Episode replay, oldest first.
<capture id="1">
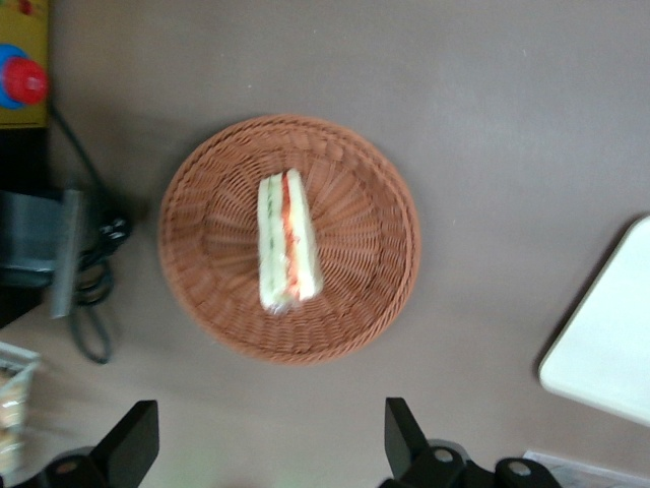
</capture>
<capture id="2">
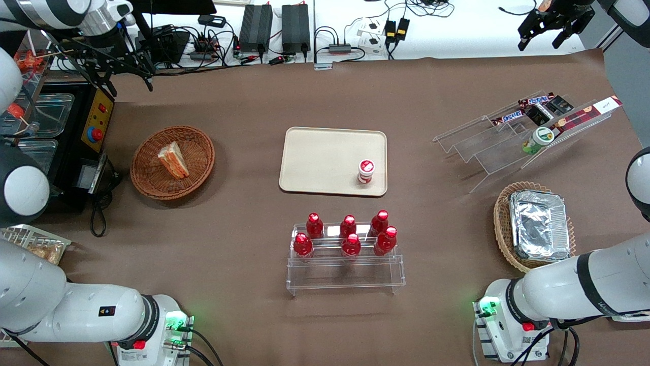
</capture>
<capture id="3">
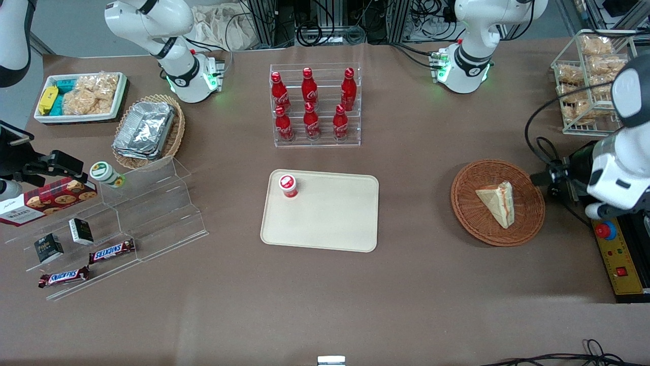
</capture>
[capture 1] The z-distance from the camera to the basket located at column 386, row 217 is 0.46 m.
